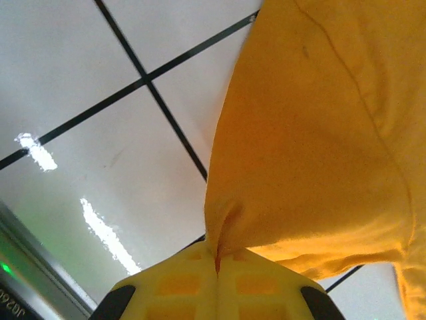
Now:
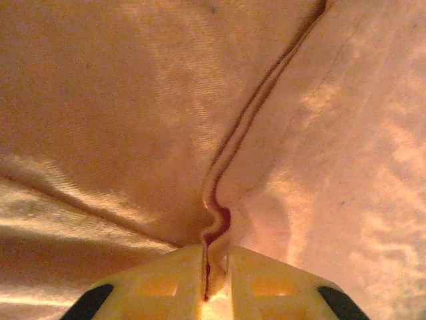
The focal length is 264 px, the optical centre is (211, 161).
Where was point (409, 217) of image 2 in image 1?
out of view
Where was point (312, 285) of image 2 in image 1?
on the gripper
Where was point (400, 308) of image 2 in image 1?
out of view
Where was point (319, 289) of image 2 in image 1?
on the gripper
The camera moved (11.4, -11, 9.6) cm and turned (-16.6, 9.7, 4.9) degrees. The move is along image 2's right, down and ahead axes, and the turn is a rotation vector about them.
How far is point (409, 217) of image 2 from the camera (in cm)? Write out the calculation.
Match in image 1: out of view, so can't triangulate
Depth ≈ 19.1 cm
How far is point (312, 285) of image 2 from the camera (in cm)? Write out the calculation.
Match in image 1: it moves with the camera, so can't triangulate
Depth ≈ 6.7 cm
